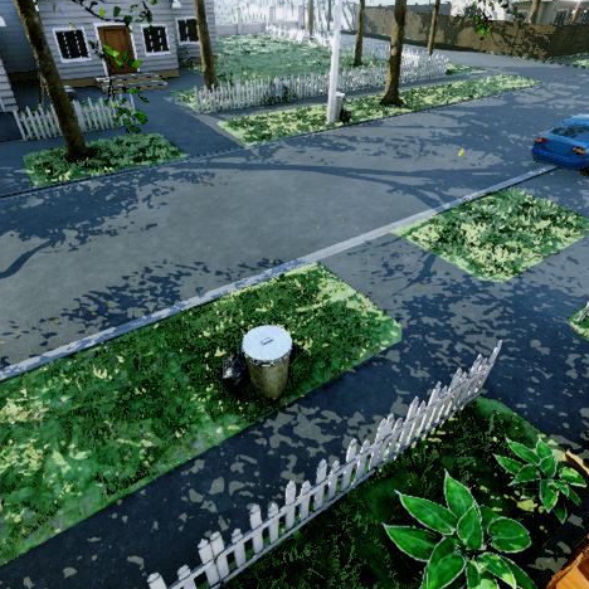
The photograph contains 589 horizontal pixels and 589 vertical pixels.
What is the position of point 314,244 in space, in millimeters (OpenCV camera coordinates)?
(442, -1166, 9250)

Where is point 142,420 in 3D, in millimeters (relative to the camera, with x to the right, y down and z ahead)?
(-2071, 1709, 5548)

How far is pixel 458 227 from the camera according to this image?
9.83m

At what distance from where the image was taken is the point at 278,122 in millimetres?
15941

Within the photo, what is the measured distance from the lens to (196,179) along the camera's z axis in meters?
11.9

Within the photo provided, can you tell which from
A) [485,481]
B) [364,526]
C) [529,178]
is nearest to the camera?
[364,526]

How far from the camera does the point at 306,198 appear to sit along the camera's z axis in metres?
11.0

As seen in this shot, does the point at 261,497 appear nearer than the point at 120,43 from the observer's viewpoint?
Yes

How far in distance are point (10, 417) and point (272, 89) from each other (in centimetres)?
1688

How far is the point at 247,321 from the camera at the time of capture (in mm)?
7165

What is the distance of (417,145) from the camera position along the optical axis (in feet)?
47.7

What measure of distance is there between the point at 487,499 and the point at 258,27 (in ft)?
139

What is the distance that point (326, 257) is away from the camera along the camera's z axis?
8.85 meters

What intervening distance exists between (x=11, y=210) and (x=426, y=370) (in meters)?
10.6

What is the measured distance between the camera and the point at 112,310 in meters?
7.39

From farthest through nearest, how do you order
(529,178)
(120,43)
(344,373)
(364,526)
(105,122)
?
(120,43) > (105,122) > (529,178) > (344,373) > (364,526)

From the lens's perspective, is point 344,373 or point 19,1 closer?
point 344,373

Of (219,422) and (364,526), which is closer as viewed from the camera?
(364,526)

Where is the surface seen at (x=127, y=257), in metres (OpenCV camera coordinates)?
(-3.63, -0.82, 8.68)

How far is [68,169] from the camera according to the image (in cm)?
1222

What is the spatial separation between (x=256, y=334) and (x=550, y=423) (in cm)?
416

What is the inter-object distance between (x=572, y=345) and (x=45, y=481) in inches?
311

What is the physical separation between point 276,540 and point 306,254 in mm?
5845
